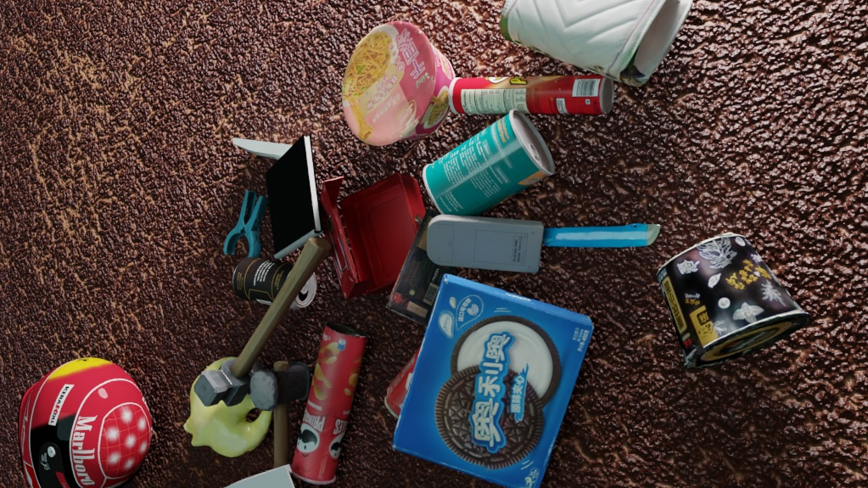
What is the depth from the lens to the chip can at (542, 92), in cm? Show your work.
Edges: (449, 94), (614, 94)
Physical span parallel to the image plane ~ 22.0 cm
Span in the image = 614 - 449 = 165 px
Focal length ~ 780 px
Distance from the camera = focal length * physical span / span in the image = 780 * 22.0 / 165 = 104.0 cm
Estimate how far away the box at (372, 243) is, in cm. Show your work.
Edges: (375, 183), (374, 293)
Physical span parallel to the image plane ~ 16.1 cm
Span in the image = sqrt((375 - 374)**2 + (293 - 183)**2) = 110 px
Distance from the camera = focal length * physical span / span in the image = 780 * 16.1 / 110 = 114.2 cm
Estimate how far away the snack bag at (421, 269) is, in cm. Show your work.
Edges: (437, 213), (395, 313)
Physical span parallel to the image plane ~ 14.9 cm
Span in the image = sqrt((437 - 395)**2 + (313 - 213)**2) = 108 px
Distance from the camera = focal length * physical span / span in the image = 780 * 14.9 / 108 = 107.6 cm
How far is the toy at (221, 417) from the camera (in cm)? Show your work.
Edges: (203, 371), (254, 448)
Physical span parallel to the image plane ~ 15.6 cm
Span in the image = sqrt((254 - 203)**2 + (448 - 371)**2) = 92 px
Distance from the camera = focal length * physical span / span in the image = 780 * 15.6 / 92 = 132.3 cm
